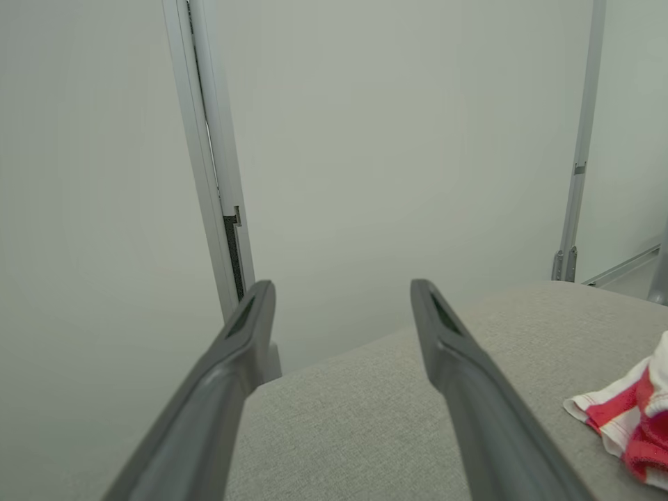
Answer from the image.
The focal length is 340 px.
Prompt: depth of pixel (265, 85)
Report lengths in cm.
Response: Roughly 55.8cm.

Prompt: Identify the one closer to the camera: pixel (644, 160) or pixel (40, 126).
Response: Pixel (40, 126).

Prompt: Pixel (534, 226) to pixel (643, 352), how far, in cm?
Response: Roughly 72.8cm.

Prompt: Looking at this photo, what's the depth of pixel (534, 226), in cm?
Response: Roughly 98.1cm.

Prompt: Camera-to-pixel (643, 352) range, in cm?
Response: Roughly 32.8cm.

